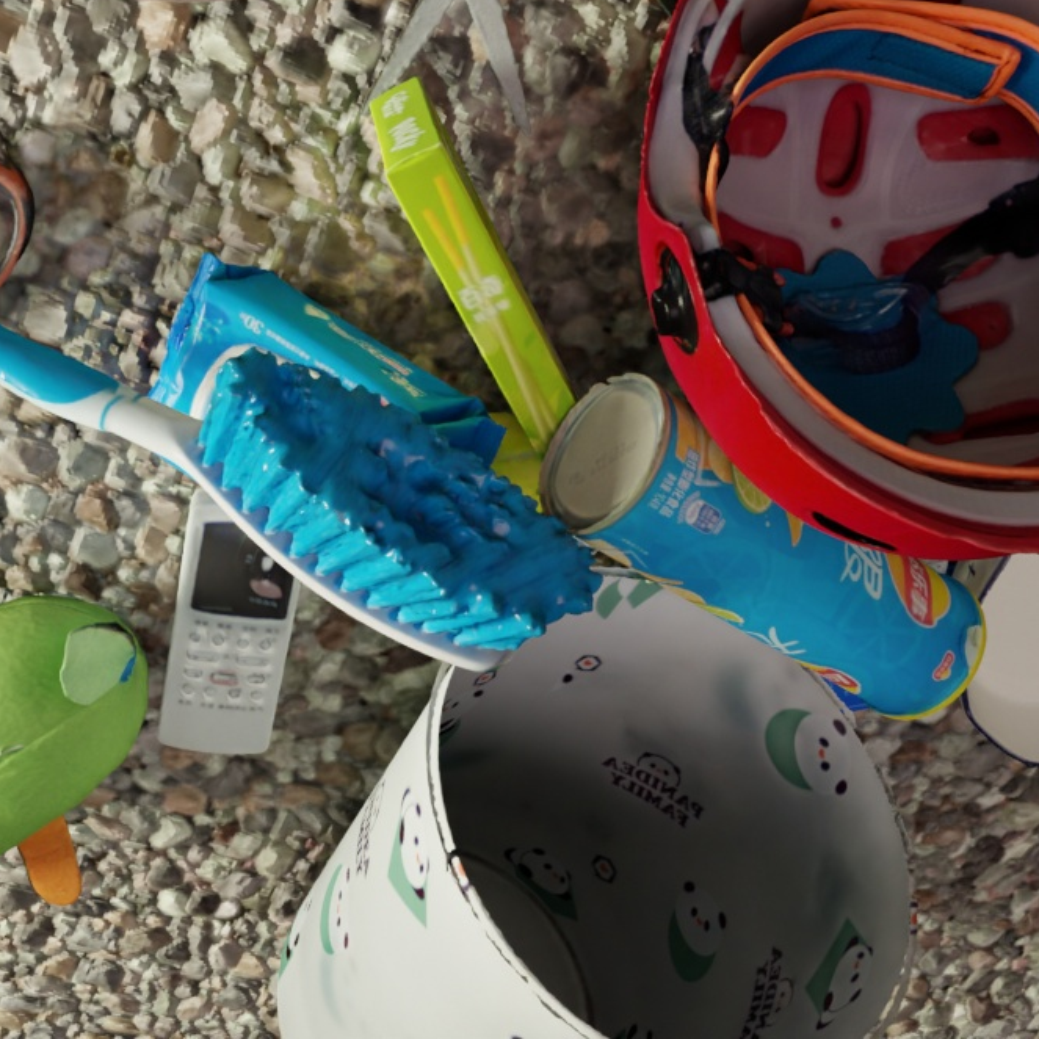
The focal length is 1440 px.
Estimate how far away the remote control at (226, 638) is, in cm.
70.6
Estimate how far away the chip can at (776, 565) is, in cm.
60.7
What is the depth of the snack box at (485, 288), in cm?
59.4
